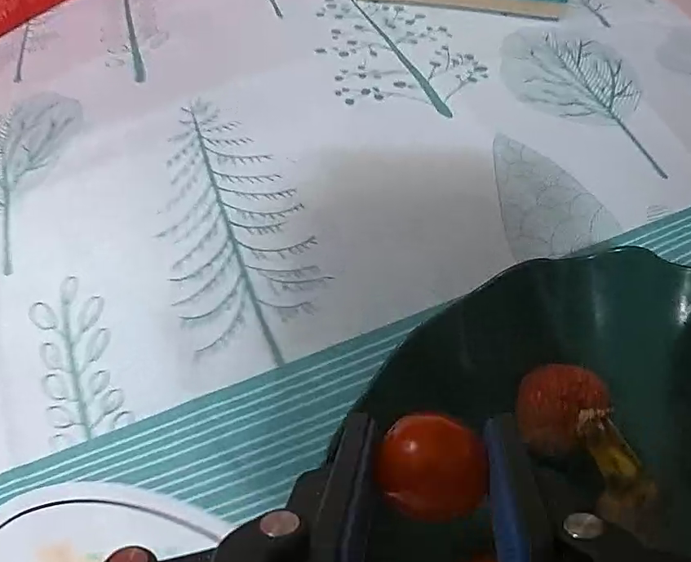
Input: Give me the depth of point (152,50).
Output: Approx. 0.260 metres.
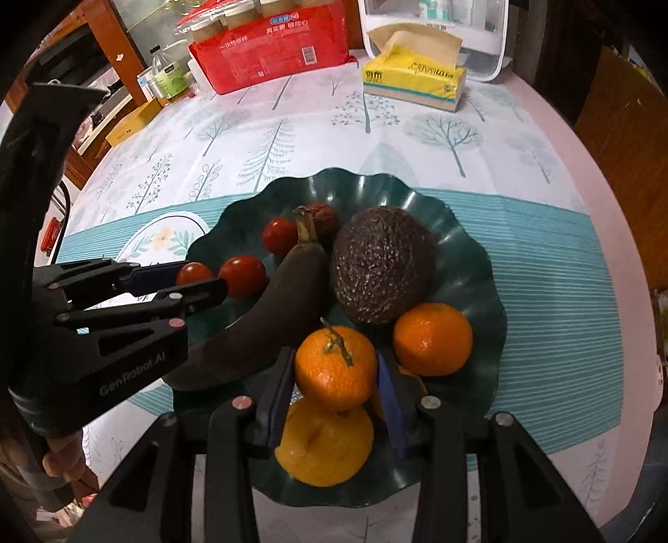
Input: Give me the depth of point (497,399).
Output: Approx. 0.135 metres.
